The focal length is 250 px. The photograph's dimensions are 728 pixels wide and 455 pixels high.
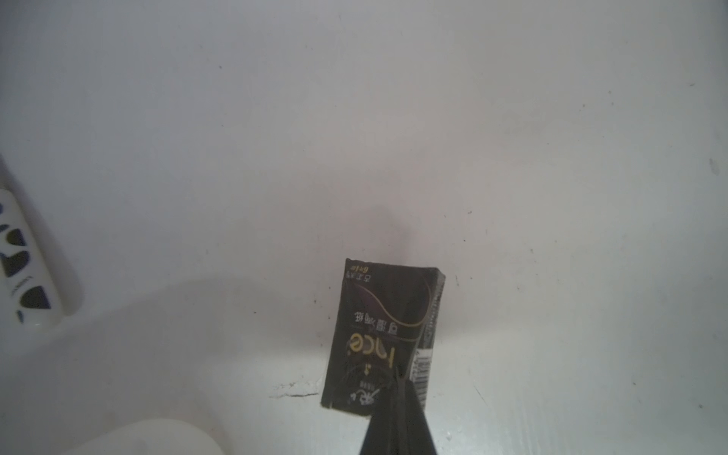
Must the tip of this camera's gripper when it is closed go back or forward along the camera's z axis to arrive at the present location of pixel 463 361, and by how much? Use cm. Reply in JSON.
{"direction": "forward", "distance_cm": 5.1}

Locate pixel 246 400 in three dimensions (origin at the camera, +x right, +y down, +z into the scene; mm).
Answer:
(-73, 86, 142)

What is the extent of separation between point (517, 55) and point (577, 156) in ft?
0.244

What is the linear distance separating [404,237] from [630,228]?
13.8cm

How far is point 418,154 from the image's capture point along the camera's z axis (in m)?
0.162

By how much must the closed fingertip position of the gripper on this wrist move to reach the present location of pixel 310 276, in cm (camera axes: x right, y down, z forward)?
(-3.9, -2.8, 5.6)

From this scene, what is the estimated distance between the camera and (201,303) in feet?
0.486

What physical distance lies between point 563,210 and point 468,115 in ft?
0.265

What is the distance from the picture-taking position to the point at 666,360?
146 mm

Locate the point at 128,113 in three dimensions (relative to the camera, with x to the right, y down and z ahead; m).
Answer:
(-0.160, -0.074, 0.164)

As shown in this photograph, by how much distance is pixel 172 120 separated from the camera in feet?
0.537

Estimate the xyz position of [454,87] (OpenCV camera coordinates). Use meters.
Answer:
(0.052, -0.092, 0.168)

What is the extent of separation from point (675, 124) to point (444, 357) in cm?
20.5

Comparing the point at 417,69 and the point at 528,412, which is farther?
the point at 417,69

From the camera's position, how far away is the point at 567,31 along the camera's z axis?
6.82 inches

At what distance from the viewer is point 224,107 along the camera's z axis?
165 mm

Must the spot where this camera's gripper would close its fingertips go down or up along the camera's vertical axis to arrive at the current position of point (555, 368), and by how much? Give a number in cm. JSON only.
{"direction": "down", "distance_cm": 2.0}

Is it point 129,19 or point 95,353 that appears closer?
point 95,353

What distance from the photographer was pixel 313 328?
147 mm

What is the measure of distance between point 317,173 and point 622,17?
9.07 inches

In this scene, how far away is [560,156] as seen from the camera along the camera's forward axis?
0.531 ft

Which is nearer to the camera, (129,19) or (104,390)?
(104,390)

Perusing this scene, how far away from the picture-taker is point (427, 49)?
0.172m

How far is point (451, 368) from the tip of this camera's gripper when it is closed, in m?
0.068
